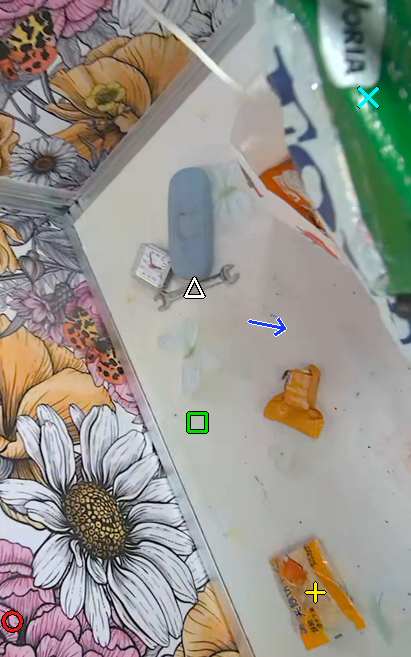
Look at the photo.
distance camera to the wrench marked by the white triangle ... 0.661 m.
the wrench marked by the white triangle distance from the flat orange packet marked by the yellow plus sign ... 0.404 m.
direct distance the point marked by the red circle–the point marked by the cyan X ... 0.597 m.
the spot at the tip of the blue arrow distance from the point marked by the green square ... 0.197 m.
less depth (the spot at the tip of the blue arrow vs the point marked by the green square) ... The spot at the tip of the blue arrow.
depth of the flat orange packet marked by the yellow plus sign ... 0.553 m.
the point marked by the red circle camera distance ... 0.499 m.
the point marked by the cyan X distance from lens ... 0.078 m.
